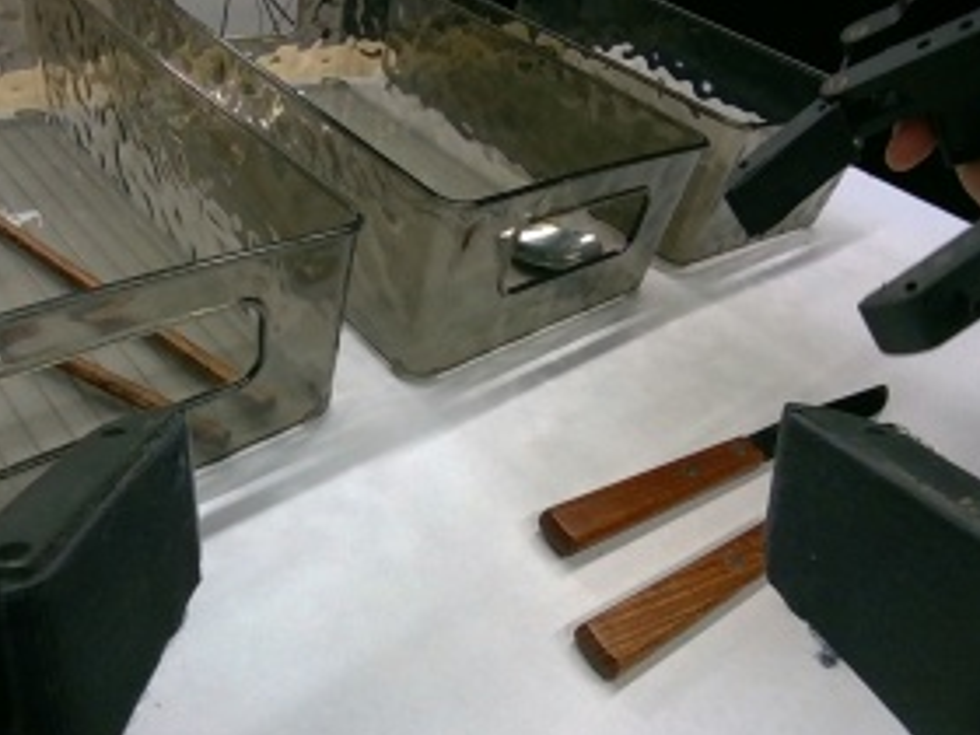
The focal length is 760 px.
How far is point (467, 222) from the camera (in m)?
0.241
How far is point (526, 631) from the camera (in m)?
0.213
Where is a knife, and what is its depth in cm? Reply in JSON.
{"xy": [600, 512], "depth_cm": 24.0}
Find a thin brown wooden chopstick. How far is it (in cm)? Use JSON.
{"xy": [215, 365], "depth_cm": 26.5}
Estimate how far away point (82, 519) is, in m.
0.070
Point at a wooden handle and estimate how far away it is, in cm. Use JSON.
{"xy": [652, 614], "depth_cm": 21.5}
